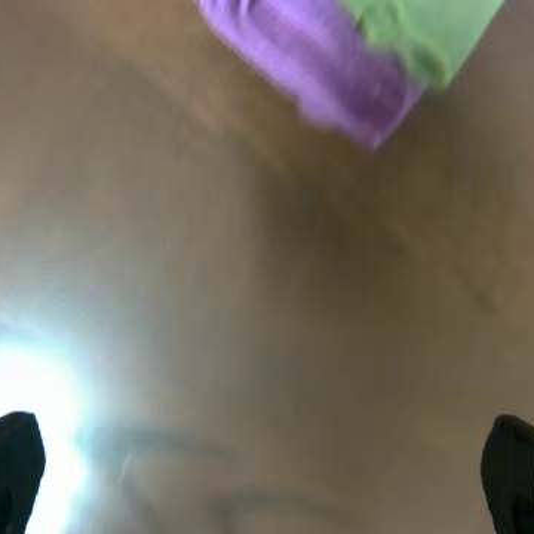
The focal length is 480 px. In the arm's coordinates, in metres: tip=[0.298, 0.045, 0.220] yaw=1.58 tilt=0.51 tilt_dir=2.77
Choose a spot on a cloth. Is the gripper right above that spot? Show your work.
Cloth: pixel (295, 37)
Where the gripper would land: (187, 322)
Gap right in the picture ≈ 0.058 m
Gap up in the picture ≈ 0.171 m
Picture right, in the arm's axes = (cos(yaw), sin(yaw)) = (cos(1.58), sin(1.58)) = (-0.009, 1.000)
Picture up, in the arm's axes = (-sin(yaw), cos(yaw)) = (-1.000, -0.009)
Move = gap right × picture right + gap up × picture up = 0.058 × (-0.009, 1.000) + 0.171 × (-1.000, -0.009) = (-0.172, 0.056) m
Goal = tip + move = (0.298, 0.045) + (-0.172, 0.056) = (0.126, 0.101) m
Length of the move = √((-0.172)² + 0.056²) = 0.181 m
Lined up (within 0.02 m)? 0.181 ≥ 0.02, so no
